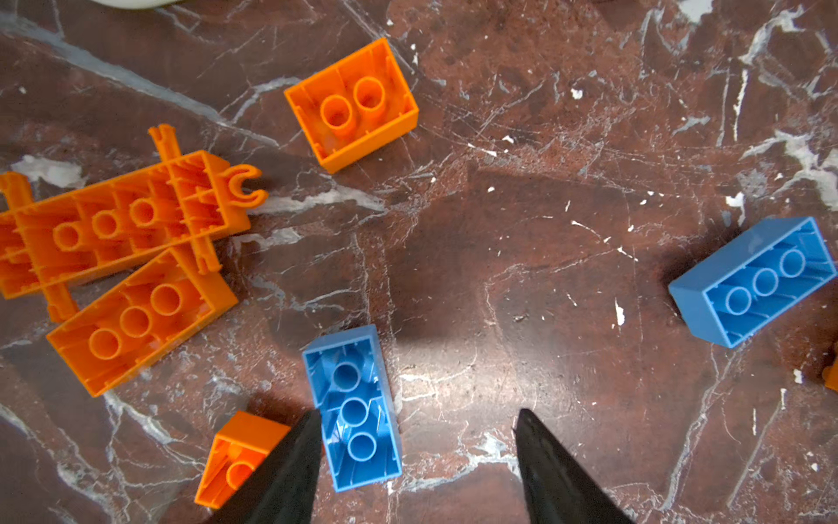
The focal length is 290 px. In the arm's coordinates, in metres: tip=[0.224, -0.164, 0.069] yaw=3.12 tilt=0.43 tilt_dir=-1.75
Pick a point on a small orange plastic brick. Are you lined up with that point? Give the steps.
Small orange plastic brick: pixel (353, 106)
Spot straight below the gripper: (406, 357)
Gap right in the picture ≈ -0.023 m
Gap up in the picture ≈ 0.115 m
Picture right, in the arm's axes = (cos(yaw), sin(yaw)) = (cos(3.12), sin(3.12)) = (-1.000, 0.022)
Picture up, in the arm's axes = (-sin(yaw), cos(yaw)) = (-0.022, -1.000)
Move = gap right × picture right + gap up × picture up = -0.023 × (-1.000, 0.022) + 0.115 × (-0.022, -1.000) = (0.020, -0.116) m
New position = tip + move = (0.224, -0.164) + (0.020, -0.116) = (0.244, -0.280) m
Length of the move = √(0.020² + (-0.116)²) = 0.118 m
Lined up (within 0.02 m)? 0.118 ≥ 0.02, so no
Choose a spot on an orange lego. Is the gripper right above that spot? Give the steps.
Orange lego: pixel (167, 301)
Spot straight below the gripper: (406, 357)
Gap right in the picture ≈ -0.107 m
Gap up in the picture ≈ 0.033 m
Picture right, in the arm's axes = (cos(yaw), sin(yaw)) = (cos(3.12), sin(3.12)) = (-1.000, 0.022)
Picture up, in the arm's axes = (-sin(yaw), cos(yaw)) = (-0.022, -1.000)
Move = gap right × picture right + gap up × picture up = -0.107 × (-1.000, 0.022) + 0.033 × (-0.022, -1.000) = (0.106, -0.035) m
New position = tip + move = (0.224, -0.164) + (0.106, -0.035) = (0.330, -0.199) m
Length of the move = √(0.106² + (-0.035)²) = 0.112 m
Lined up (within 0.02 m)? 0.112 ≥ 0.02, so no
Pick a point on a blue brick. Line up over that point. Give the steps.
Blue brick: pixel (345, 363)
Spot straight below the gripper: (406, 357)
Gap right in the picture ≈ -0.028 m
Gap up in the picture ≈ 0.006 m (as if seen from straight overhead; perspective puts the point's pixel below the landing spot)
Picture right, in the arm's axes = (cos(yaw), sin(yaw)) = (cos(3.12), sin(3.12)) = (-1.000, 0.022)
Picture up, in the arm's axes = (-sin(yaw), cos(yaw)) = (-0.022, -1.000)
Move = gap right × picture right + gap up × picture up = -0.028 × (-1.000, 0.022) + 0.006 × (-0.022, -1.000) = (0.028, -0.007) m
New position = tip + move = (0.224, -0.164) + (0.028, -0.007) = (0.252, -0.171) m
Length of the move = √(0.028² + (-0.007)²) = 0.029 m
Lined up to begin with (within 0.02 m)? 0.029 ≥ 0.02, so no
